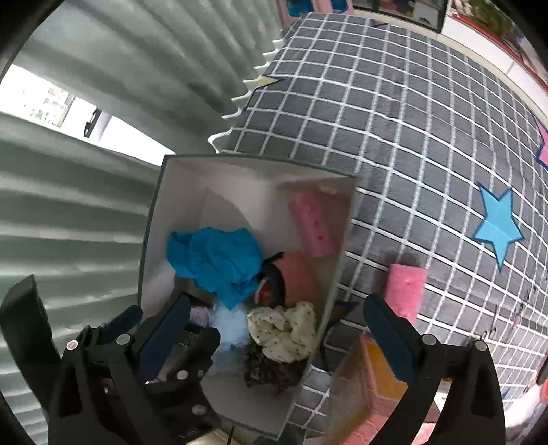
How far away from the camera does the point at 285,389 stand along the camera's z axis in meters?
0.190

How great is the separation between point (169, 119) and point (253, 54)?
1.891 ft

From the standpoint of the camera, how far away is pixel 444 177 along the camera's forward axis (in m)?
0.203

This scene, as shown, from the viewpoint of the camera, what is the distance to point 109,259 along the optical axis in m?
0.605

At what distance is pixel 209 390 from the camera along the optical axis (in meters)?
0.206

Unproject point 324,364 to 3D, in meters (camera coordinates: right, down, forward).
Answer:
(0.063, 0.169, 0.232)

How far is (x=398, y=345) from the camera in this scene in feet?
0.216

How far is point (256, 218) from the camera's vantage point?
0.870ft

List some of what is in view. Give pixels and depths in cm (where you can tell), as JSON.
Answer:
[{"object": "grey checked rug", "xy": [377, 119], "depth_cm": 22.9}, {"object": "pink sponge", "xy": [310, 222], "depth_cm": 21.7}, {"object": "crumpled blue cloth", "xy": [219, 260], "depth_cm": 19.7}, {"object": "blue star", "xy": [498, 225]}, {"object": "dark mottled cloth", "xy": [270, 371], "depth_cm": 20.0}, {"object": "cream dotted cloth", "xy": [284, 328], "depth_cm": 20.6}]

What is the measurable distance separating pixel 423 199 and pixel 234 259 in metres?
0.232

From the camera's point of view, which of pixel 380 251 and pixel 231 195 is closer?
pixel 380 251

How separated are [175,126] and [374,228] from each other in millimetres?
763

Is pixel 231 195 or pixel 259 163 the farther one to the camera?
pixel 231 195

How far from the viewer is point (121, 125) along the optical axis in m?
0.512

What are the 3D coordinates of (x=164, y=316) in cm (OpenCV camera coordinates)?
(-5.0, 3.7, 8.0)

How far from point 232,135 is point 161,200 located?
0.483ft

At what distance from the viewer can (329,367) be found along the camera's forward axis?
23.0cm

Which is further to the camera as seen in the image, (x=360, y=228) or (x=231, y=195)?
(x=231, y=195)
